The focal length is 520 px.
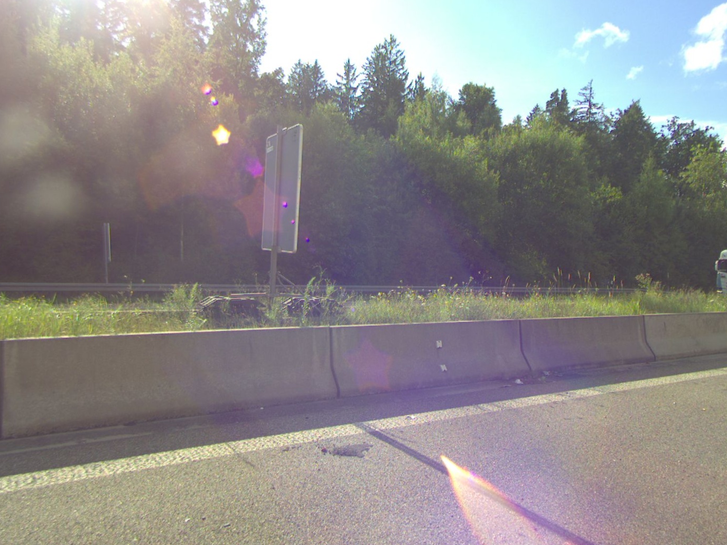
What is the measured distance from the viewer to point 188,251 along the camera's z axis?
2598 centimetres

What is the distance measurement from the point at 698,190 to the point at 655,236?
35.9ft

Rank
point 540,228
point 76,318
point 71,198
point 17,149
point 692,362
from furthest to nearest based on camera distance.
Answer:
point 540,228
point 71,198
point 17,149
point 692,362
point 76,318

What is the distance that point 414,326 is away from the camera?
288 inches

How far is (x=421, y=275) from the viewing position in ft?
117

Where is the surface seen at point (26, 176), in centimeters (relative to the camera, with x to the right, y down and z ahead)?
(-1462, -400, 2168)

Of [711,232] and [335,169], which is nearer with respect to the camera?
[335,169]

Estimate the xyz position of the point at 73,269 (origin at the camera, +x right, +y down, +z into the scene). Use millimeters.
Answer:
(-13912, -169, 24086)

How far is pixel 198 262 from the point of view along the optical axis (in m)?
27.1

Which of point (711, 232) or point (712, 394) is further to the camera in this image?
point (711, 232)

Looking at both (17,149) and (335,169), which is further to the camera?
(335,169)

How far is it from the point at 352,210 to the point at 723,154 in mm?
47071

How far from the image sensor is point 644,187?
177ft

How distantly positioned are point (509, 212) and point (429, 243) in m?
9.87

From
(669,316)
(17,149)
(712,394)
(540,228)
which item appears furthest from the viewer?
(540,228)

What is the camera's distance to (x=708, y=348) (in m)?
11.5

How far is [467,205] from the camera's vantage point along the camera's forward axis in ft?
121

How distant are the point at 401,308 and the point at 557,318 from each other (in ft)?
10.4

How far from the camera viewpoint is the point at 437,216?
119 feet

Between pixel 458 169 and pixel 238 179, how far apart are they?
16.5 m

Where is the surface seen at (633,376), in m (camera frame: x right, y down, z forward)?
(3.97, 1.48, 7.93)

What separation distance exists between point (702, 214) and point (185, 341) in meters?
62.9

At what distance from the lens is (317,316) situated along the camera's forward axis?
280 inches
